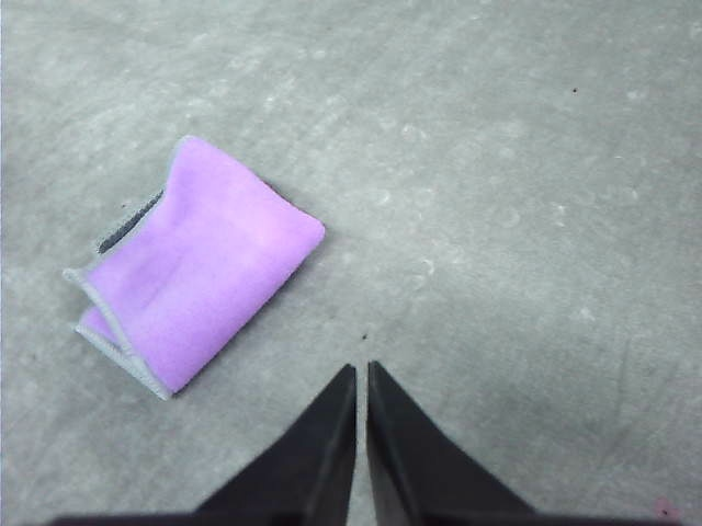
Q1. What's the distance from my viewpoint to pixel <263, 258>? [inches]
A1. About 12.0 inches from the camera.

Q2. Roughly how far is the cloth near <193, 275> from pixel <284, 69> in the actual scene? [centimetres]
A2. roughly 21.5 centimetres

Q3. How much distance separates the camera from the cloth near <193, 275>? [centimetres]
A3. Roughly 31.1 centimetres.

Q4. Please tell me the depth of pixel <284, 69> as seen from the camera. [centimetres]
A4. Estimated at 43.0 centimetres.

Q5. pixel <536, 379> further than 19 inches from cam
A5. no

